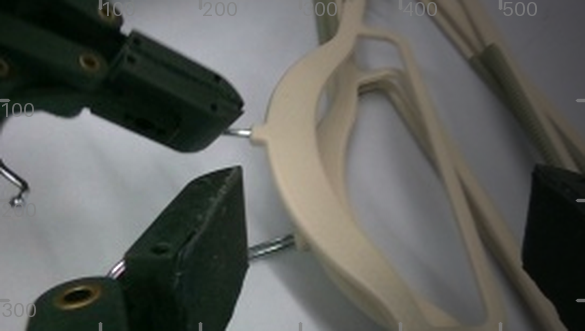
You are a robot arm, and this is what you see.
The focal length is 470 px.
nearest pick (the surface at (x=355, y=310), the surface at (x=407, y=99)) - the surface at (x=355, y=310)
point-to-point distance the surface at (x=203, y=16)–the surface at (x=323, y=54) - 4.8 inches
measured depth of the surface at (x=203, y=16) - 11.6 inches
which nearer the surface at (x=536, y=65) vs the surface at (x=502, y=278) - the surface at (x=502, y=278)
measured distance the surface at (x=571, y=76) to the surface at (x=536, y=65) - 0.7 inches
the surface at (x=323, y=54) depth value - 8.0 inches
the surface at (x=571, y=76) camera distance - 9.1 inches
